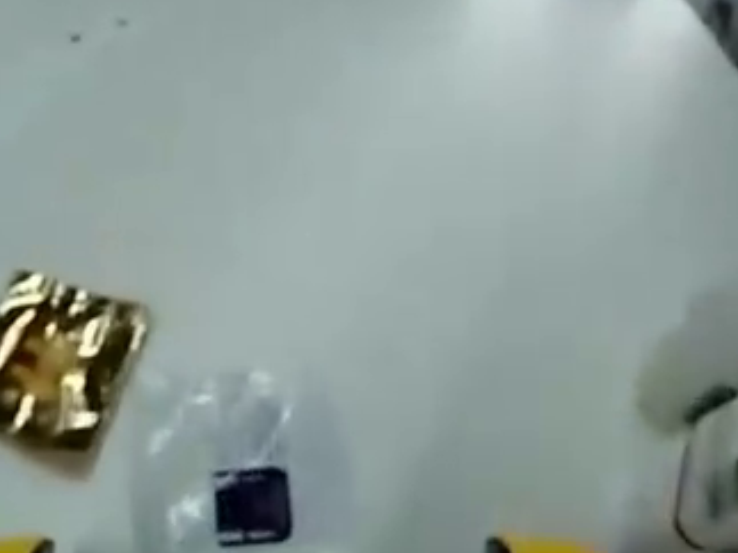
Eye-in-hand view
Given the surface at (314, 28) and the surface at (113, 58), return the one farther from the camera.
the surface at (314, 28)
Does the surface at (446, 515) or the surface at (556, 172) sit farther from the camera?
the surface at (556, 172)
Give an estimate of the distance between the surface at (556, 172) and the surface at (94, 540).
26.3 centimeters
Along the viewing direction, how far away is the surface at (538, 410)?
16.5 centimeters
